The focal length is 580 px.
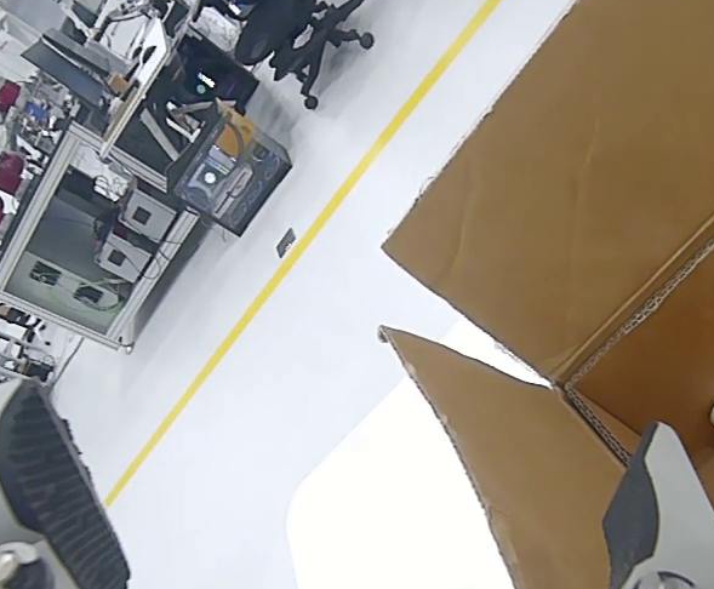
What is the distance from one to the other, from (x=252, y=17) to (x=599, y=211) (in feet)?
10.348

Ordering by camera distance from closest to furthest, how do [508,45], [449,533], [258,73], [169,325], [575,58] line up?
1. [575,58]
2. [449,533]
3. [508,45]
4. [169,325]
5. [258,73]

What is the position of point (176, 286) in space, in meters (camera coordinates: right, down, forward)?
(-1.073, -0.046, 3.484)

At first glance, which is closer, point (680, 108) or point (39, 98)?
point (680, 108)

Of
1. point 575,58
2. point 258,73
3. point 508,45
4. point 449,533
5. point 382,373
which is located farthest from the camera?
point 258,73

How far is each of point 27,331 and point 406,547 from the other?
589.4 cm

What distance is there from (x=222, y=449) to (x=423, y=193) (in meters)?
2.062

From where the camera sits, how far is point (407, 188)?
80.70 inches

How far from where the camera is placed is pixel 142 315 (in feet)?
12.321

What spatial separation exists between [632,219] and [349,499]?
0.447m

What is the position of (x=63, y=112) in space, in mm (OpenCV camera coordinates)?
(-1544, -955, 3182)

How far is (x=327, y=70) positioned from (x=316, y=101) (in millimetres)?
221

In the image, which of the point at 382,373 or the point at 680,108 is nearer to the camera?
the point at 680,108

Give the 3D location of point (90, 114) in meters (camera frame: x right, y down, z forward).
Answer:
(-1.363, -0.914, 3.097)

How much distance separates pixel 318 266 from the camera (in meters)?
2.263

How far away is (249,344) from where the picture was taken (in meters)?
2.400

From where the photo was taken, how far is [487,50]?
2.088m

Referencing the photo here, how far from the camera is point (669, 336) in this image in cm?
32.2

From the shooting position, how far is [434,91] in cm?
222.5

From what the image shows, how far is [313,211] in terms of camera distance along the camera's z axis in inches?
99.04

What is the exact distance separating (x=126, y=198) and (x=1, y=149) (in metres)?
1.304

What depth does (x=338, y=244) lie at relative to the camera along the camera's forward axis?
2227 millimetres

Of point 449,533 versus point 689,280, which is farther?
point 449,533
